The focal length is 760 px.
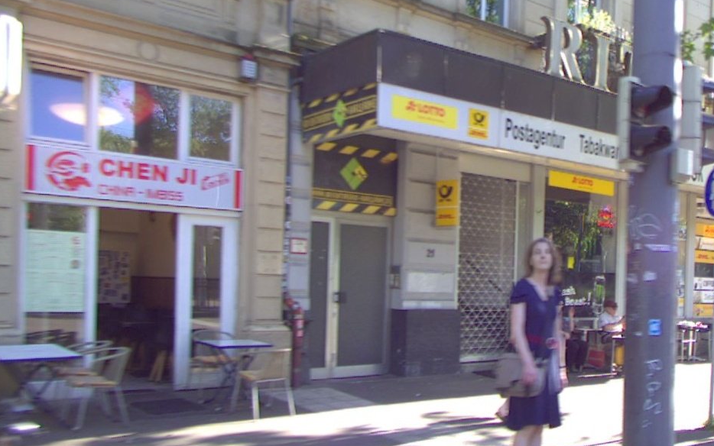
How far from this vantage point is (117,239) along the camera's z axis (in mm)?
14491

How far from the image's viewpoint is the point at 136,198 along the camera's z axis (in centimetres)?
916

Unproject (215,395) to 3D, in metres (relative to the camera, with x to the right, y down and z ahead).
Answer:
(-1.57, 1.87, 8.68)

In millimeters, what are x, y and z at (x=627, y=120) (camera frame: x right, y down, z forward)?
(1869, -690, 5125)

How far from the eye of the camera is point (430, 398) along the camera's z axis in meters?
9.31

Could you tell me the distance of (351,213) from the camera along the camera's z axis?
435 inches

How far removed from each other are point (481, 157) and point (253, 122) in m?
4.02

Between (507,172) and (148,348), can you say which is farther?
(507,172)

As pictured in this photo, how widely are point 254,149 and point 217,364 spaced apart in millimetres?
2629

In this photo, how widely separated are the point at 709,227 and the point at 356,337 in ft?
30.1

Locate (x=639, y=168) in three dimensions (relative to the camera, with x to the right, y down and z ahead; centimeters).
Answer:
(201, -38, 525)

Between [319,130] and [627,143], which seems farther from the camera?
[319,130]

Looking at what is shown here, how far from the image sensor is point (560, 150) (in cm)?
1049

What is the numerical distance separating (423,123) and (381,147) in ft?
7.38

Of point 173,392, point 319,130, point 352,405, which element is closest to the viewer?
point 352,405

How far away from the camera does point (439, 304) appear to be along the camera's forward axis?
455 inches

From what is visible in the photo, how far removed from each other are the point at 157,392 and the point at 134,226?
5723mm

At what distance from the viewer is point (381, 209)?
11217 millimetres

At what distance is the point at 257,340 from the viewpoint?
9.57 m

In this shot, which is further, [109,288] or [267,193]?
[109,288]

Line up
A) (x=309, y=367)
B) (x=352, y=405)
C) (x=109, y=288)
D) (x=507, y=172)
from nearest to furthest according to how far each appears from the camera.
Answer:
(x=352, y=405) → (x=309, y=367) → (x=507, y=172) → (x=109, y=288)

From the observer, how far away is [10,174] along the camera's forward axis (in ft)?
27.3

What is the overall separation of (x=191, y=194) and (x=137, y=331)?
2.99 metres
